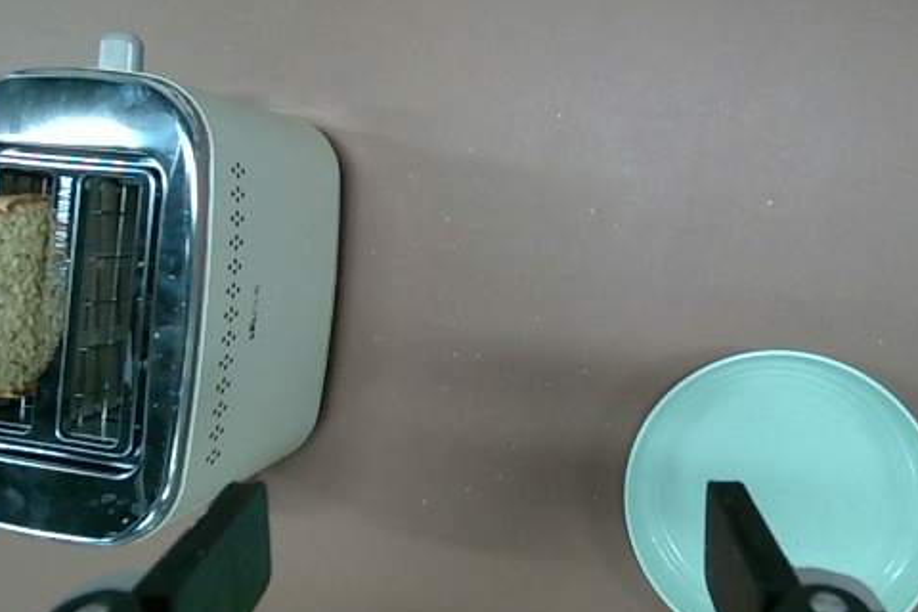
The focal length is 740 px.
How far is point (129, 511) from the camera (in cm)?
37.6
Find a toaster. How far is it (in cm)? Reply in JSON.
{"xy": [243, 306], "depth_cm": 41.9}
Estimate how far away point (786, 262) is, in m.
0.497
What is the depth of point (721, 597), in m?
0.136
